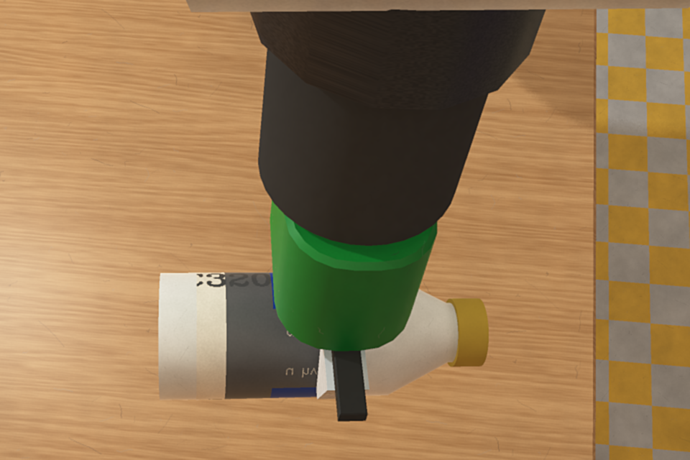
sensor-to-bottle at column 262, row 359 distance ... 41 centimeters
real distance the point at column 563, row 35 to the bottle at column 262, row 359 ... 33 centimeters
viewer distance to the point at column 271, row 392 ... 42 centimeters
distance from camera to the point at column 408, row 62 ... 25 centimeters
